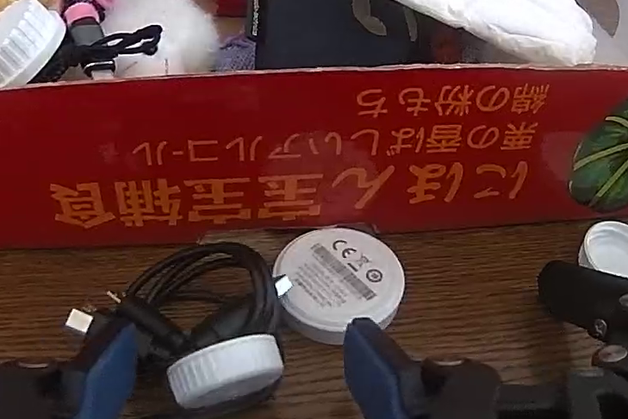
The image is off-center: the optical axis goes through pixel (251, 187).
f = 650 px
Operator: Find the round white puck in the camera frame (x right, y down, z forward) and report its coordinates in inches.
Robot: (1.2, 1.3, 7.6)
